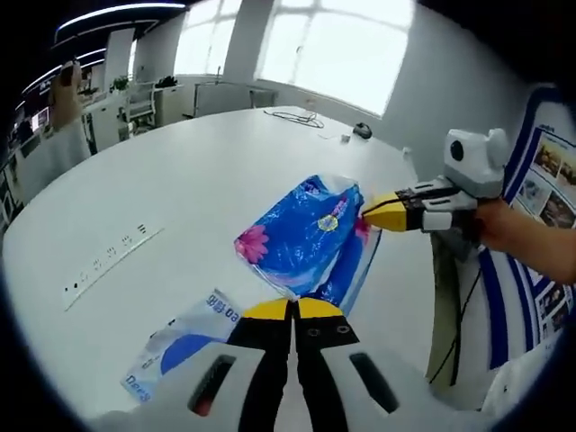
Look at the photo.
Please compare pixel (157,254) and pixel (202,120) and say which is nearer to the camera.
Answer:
Pixel (157,254)
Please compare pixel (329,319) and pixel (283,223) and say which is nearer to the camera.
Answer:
Pixel (329,319)
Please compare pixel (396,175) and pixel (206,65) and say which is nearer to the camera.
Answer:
Pixel (396,175)
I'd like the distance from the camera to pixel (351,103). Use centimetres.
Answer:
178.5 cm
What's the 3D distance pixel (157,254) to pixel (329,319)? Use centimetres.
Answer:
31.1 cm
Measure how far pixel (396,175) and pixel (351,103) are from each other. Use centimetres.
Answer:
141.2 cm
